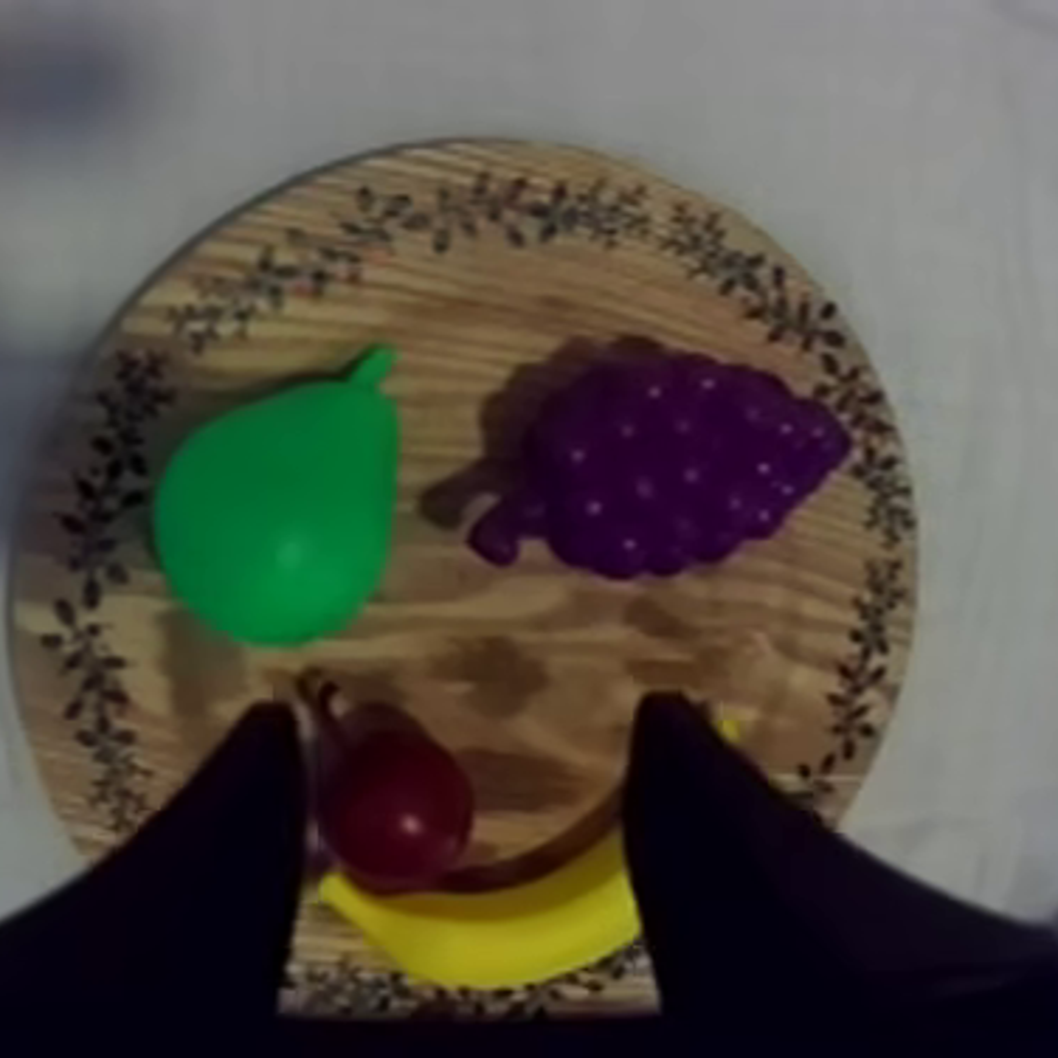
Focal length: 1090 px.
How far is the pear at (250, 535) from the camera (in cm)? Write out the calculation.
True span ≈ 7.2 cm
Edge pixels: (166, 572), (396, 472)
Span in the image = √((396 − 166)² + (572 − 472)²) = 251 px
Distance = focal length × true span / span in the image = 1090 × 7.2 / 251 = 31.3 cm
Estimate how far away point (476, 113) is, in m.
0.34
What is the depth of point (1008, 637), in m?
0.44
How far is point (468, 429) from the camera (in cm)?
36.1
